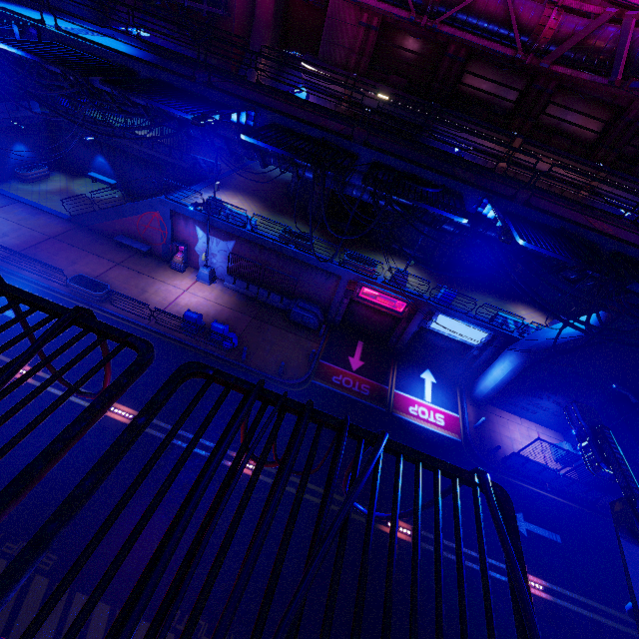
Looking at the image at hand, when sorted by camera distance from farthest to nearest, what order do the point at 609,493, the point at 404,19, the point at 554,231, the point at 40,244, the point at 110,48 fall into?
the point at 40,244 > the point at 609,493 > the point at 404,19 > the point at 110,48 > the point at 554,231

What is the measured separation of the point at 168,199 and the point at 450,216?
18769mm

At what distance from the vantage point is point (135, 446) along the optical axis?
14.0 metres

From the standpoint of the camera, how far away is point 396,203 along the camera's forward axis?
12.2 metres

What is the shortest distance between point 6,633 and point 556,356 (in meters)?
25.1

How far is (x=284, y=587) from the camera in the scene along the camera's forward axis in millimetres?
11820

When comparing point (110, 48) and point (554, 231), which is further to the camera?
point (110, 48)

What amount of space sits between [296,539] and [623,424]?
18262 mm

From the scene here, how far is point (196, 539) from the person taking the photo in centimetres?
187

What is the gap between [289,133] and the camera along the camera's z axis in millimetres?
9953

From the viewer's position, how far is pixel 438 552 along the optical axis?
2166mm

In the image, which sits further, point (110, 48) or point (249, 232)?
point (249, 232)

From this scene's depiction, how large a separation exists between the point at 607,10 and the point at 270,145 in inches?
595

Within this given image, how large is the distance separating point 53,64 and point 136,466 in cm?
1388

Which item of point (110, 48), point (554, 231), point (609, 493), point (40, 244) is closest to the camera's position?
point (554, 231)

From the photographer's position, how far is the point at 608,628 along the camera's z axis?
13.7 m

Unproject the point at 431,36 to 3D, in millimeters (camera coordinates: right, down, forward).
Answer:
(6097, -15365, 17344)

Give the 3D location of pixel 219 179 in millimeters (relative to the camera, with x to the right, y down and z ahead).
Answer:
(-8043, -11244, 25609)

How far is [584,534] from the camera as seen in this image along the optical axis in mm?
16562

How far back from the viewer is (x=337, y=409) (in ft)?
59.5

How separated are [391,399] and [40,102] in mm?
22620

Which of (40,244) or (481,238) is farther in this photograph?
(40,244)

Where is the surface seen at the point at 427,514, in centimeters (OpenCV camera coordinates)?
(514, 927, 1517)
